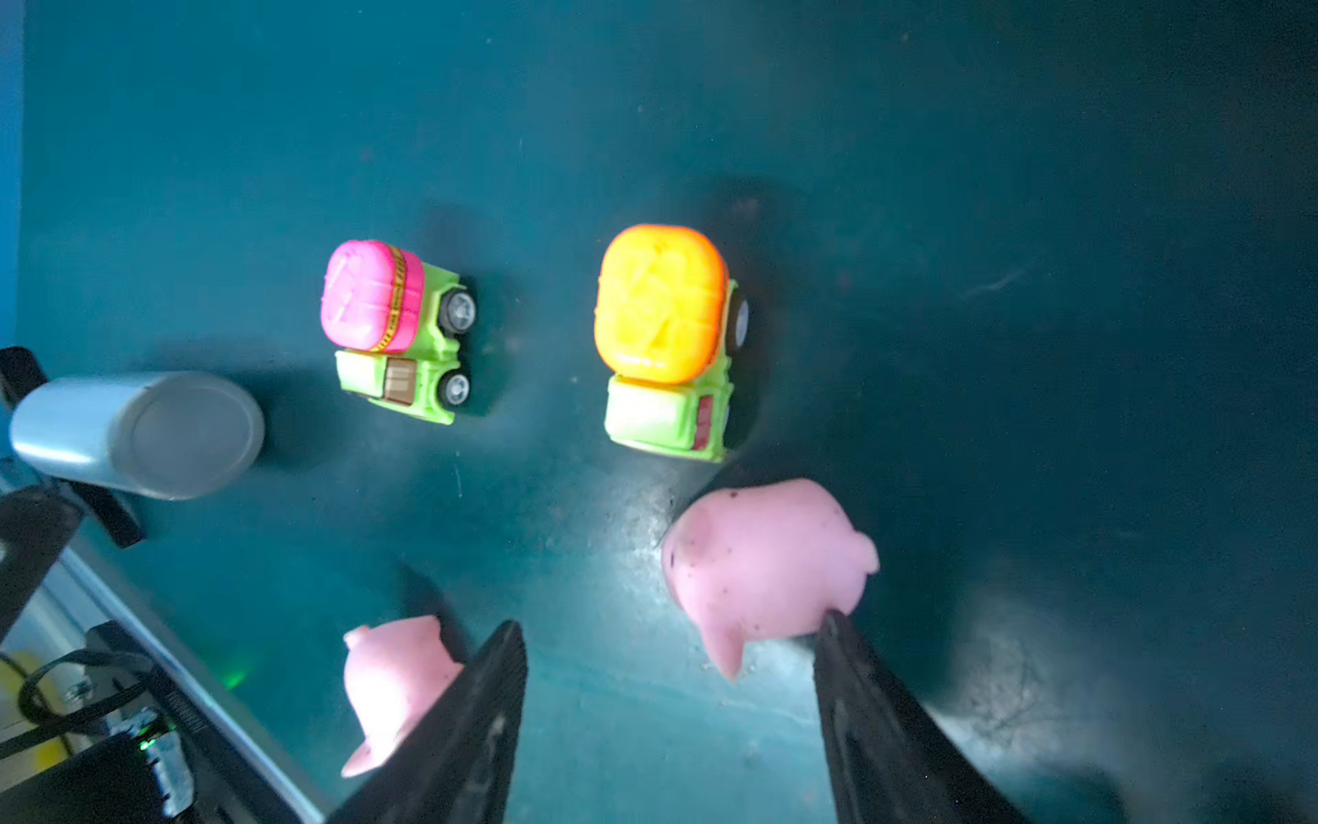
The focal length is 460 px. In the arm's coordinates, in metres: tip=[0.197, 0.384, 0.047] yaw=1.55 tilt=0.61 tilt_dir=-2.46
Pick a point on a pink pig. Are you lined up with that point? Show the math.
Pink pig: pixel (771, 559)
Where the gripper would land, going straight down: (676, 618)
Error right in the image ~ 0.021 m
Error up in the image ~ 0.014 m
Image right, in the arm's axes = (cos(yaw), sin(yaw)) = (cos(1.55), sin(1.55)) = (0.021, 1.000)
Image up, in the arm's axes = (-sin(yaw), cos(yaw)) = (-1.000, 0.021)
Move = error right * image right + error up * image up = 0.021 * (0.021, 1.000) + 0.014 * (-1.000, 0.021) = (-0.014, 0.021) m
Goal = tip + move = (0.197, 0.384) + (-0.014, 0.021) = (0.183, 0.405) m
Length of the move = sqrt((-0.014)**2 + 0.021**2) = 0.025 m
Lined up (within 0.02 m)? 0.025 >= 0.02, so no
